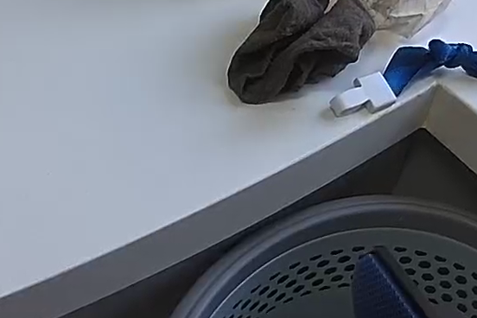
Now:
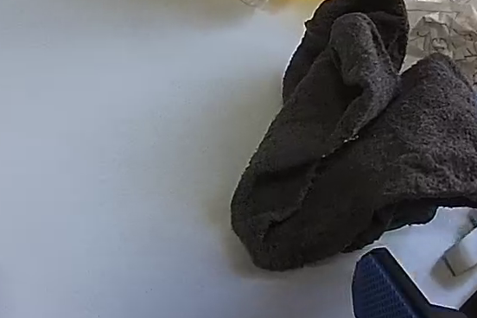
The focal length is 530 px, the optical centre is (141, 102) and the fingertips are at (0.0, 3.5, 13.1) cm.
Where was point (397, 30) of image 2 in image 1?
out of view
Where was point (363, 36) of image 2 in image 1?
out of view
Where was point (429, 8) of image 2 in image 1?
out of view
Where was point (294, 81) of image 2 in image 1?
[265, 14]
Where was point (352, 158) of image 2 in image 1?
[293, 45]
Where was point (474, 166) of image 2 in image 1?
[347, 37]
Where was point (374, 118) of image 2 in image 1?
[304, 25]
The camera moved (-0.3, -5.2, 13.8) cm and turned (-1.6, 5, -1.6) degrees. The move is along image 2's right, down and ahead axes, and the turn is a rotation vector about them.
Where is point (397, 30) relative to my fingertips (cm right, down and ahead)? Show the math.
Match in image 1: out of view, so can't triangulate
Estimated depth ≈ 15.2 cm
Right of the camera ≈ 8.1 cm
Down from the camera ≈ -2.3 cm
From the fingertips = (right, down, depth) − fingertips = (8.1, -2.3, 15.2) − (0.0, 3.5, 13.1) = (8.1, -5.8, 2.1) cm
Between the fingers? no
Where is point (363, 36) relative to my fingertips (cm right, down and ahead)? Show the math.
Match in image 1: out of view, so can't triangulate
Estimated depth ≈ 14.4 cm
Right of the camera ≈ 6.5 cm
Down from the camera ≈ -1.9 cm
From the fingertips = (right, down, depth) − fingertips = (6.5, -1.9, 14.4) − (0.0, 3.5, 13.1) = (6.5, -5.4, 1.3) cm
Between the fingers? no
